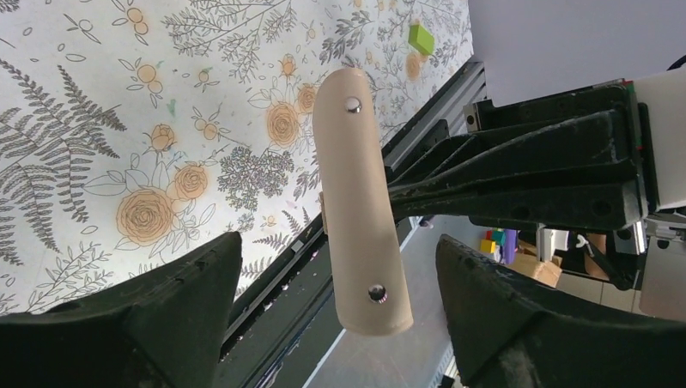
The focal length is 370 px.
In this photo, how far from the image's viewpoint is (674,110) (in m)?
0.150

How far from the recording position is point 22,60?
19.9 cm

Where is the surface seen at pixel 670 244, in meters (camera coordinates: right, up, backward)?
(0.813, -0.125, -0.913)

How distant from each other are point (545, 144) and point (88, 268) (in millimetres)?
274

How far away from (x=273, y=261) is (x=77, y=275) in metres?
0.164

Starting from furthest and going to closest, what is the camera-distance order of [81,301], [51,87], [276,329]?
[276,329], [51,87], [81,301]

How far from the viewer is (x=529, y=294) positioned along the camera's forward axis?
0.084 metres

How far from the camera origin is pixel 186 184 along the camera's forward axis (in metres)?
0.281

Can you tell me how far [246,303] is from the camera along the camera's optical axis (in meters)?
0.343

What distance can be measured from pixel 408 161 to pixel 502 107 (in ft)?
1.035

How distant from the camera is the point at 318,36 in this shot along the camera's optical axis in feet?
1.219

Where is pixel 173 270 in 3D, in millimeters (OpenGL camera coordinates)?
(-46, -21, -100)

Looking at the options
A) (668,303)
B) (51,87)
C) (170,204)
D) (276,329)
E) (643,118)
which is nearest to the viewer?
(643,118)

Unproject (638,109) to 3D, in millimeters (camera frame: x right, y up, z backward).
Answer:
(126, 36, -157)

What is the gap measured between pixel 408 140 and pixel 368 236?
0.417 meters

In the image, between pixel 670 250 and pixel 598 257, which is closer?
pixel 670 250

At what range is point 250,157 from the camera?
325 millimetres

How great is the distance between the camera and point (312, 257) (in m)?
0.405

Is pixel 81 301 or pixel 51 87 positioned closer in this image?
pixel 81 301

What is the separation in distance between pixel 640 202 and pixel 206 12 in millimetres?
296

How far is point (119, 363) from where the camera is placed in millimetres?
69

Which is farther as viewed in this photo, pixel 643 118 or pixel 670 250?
pixel 670 250

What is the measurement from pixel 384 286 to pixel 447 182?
2.91 inches
